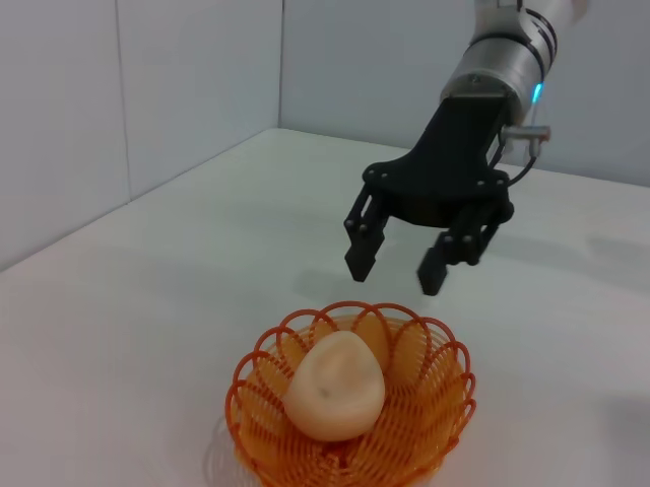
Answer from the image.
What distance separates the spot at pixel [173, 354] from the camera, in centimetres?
About 41.4 cm
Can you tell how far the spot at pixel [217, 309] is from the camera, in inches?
About 18.4 in
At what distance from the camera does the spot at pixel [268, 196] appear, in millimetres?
About 683 mm
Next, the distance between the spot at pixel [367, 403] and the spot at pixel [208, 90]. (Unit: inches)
About 19.3 in
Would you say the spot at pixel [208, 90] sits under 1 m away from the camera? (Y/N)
Y
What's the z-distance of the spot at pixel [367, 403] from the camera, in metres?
About 0.343 m
